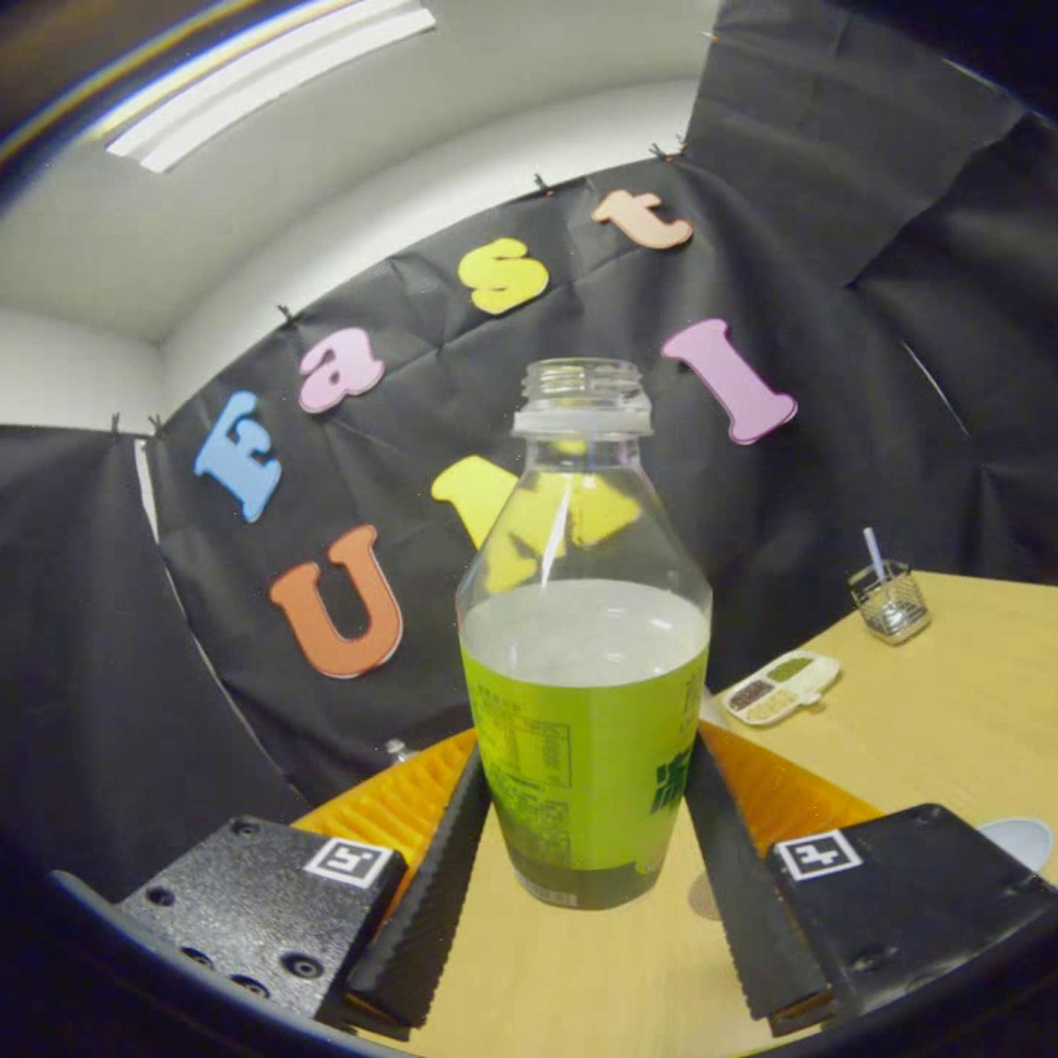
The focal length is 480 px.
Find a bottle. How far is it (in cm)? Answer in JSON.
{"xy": [584, 592], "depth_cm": 9.9}
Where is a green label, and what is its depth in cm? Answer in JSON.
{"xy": [584, 747], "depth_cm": 9.7}
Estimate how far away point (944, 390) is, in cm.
73.0
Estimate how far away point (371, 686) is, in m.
0.86
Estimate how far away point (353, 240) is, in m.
0.99
